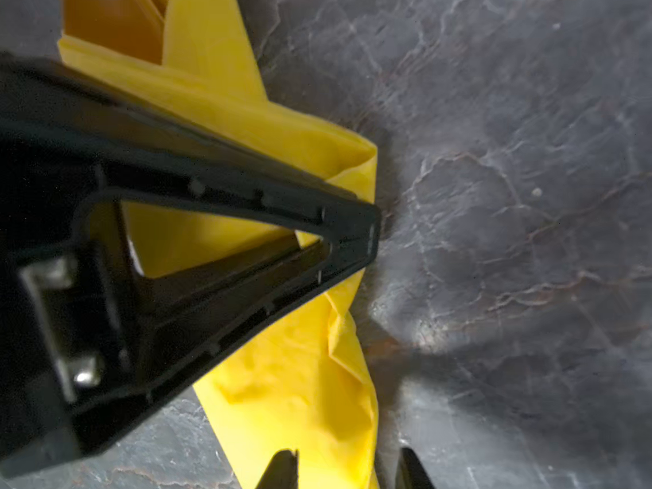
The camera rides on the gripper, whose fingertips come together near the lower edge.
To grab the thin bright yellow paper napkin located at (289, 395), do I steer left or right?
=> Left.
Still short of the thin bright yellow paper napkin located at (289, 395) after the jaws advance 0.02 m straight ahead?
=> Yes.
